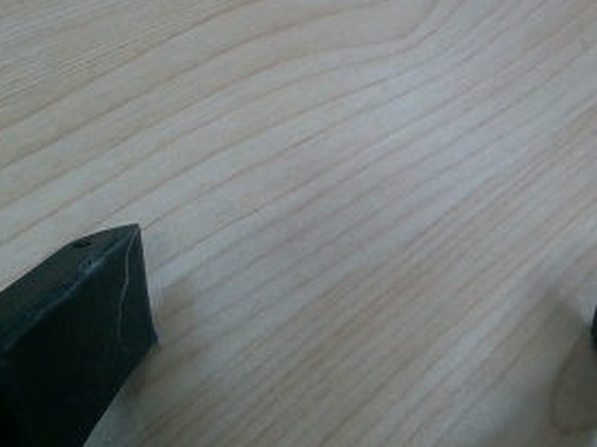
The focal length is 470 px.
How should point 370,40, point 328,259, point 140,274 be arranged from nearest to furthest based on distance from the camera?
point 140,274 < point 328,259 < point 370,40

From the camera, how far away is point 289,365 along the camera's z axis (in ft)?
0.31

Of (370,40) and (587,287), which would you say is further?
(370,40)

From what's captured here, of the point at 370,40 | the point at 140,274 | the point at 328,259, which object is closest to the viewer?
the point at 140,274

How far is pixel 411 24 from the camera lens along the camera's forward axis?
0.13 m

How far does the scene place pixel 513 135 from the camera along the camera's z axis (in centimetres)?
11.6

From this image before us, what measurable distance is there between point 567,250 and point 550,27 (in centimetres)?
6.9

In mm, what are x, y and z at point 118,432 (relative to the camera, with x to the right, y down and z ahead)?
(-35, 40, 92)

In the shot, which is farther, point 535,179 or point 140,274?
point 535,179

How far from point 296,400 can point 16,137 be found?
0.313 ft

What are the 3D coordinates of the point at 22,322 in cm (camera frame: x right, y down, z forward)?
(-3.3, 1.2, 5.8)

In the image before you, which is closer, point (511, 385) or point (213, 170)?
point (511, 385)

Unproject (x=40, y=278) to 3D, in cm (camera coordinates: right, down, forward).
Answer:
(-3.6, 0.8, 6.8)

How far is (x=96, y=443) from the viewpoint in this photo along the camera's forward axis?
0.09 metres

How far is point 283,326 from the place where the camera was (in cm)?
9.9

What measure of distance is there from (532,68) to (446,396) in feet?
0.30

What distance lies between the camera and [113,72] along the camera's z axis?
0.429ft

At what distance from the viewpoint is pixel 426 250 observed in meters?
0.10

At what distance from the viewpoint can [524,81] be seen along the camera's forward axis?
0.12 metres

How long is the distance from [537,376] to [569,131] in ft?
0.21

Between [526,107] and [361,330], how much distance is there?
73 mm

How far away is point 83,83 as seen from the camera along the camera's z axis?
0.13m

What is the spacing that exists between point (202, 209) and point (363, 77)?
0.181 ft
